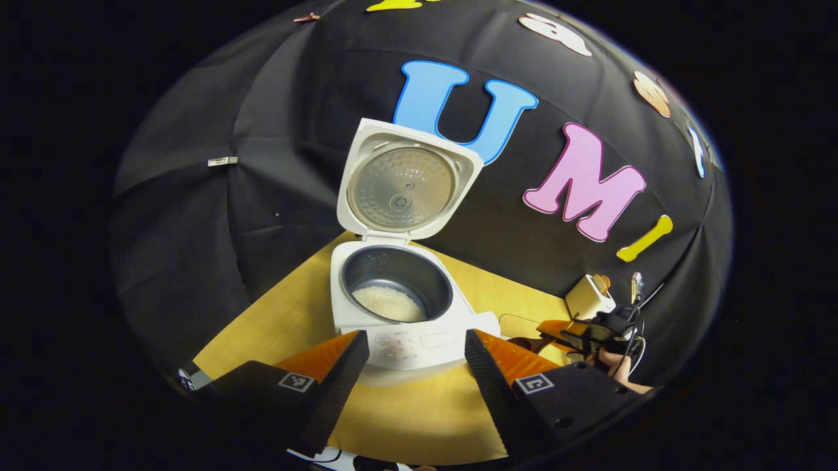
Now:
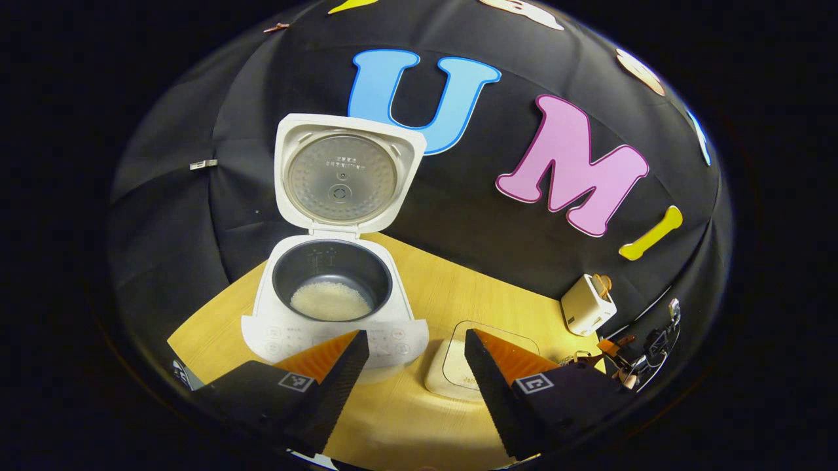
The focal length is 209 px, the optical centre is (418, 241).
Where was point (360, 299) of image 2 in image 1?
[410, 301]
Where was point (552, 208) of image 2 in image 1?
[566, 218]
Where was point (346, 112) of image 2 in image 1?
[392, 121]
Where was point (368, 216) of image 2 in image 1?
[420, 224]
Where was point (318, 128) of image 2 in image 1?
[395, 138]
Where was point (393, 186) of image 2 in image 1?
[448, 198]
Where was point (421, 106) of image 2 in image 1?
[467, 123]
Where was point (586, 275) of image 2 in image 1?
[588, 275]
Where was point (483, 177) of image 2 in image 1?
[512, 190]
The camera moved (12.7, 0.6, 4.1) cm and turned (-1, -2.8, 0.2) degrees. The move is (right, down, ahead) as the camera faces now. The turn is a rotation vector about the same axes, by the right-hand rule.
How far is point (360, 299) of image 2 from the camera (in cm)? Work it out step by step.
In image 1: (410, 301)
Lens distortion: too large to triangulate
Estimated depth: about 41.2 cm
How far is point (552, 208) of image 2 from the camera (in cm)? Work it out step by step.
In image 1: (566, 218)
Lens distortion: too large to triangulate
Estimated depth: about 44.6 cm
